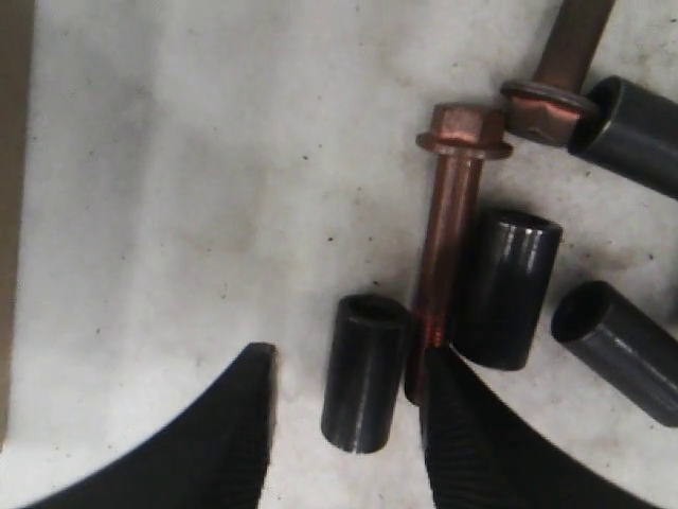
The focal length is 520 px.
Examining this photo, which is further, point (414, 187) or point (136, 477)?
point (414, 187)

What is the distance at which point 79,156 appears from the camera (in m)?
0.128

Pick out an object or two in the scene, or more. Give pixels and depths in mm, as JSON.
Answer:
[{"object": "bolt", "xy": [456, 227], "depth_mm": 116}]

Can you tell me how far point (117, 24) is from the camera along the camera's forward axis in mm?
120

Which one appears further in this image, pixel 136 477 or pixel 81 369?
pixel 81 369

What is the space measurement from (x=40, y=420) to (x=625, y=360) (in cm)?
15.3

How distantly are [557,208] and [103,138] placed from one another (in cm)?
11.0

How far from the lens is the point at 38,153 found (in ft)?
0.421

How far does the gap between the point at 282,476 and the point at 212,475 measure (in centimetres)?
9.1

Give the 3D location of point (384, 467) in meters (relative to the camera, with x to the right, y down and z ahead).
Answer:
(0.012, 0.066, 0.147)

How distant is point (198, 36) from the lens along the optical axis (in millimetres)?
119

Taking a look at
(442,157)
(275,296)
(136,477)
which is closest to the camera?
(136,477)

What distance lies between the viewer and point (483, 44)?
11.7cm

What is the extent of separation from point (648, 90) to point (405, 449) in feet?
0.349

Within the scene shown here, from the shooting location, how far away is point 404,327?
0.397 ft

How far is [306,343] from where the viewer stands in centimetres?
13.8

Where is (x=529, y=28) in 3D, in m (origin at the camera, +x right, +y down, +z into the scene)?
(0.041, -0.044, 0.115)

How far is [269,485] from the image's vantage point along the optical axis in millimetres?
151
